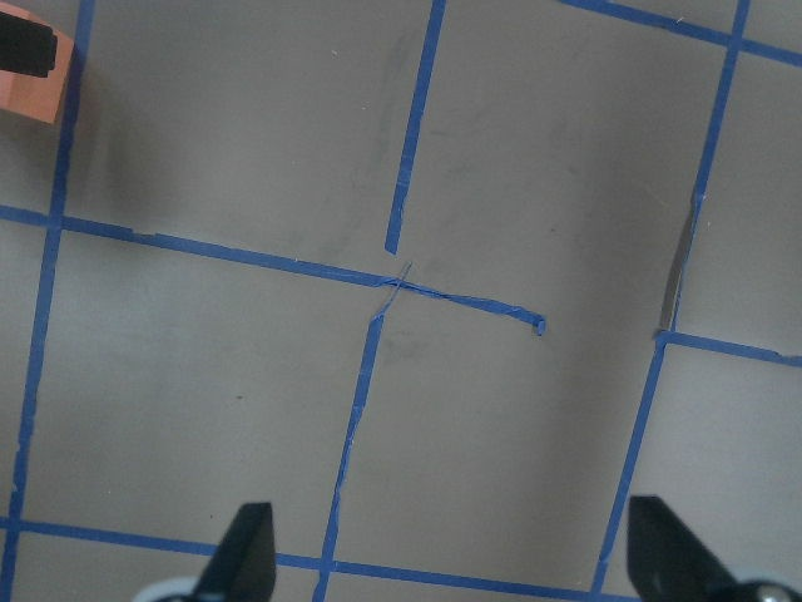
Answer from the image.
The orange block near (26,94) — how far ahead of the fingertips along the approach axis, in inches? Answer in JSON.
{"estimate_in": 9.1}
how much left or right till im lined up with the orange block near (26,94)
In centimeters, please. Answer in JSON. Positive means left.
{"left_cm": 25.5}
